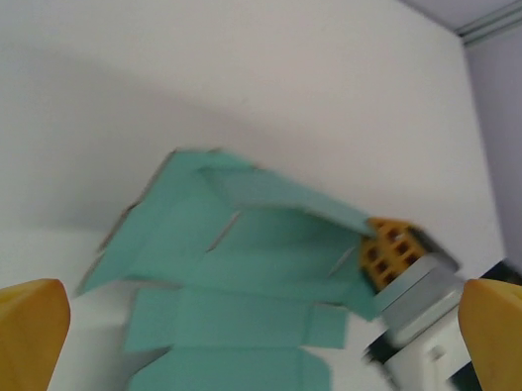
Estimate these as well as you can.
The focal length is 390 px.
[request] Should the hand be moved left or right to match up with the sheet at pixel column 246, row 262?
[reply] left
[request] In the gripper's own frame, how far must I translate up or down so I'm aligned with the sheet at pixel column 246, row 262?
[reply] 12.2 centimeters down
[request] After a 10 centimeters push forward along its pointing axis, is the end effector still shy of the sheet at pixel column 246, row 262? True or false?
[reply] true
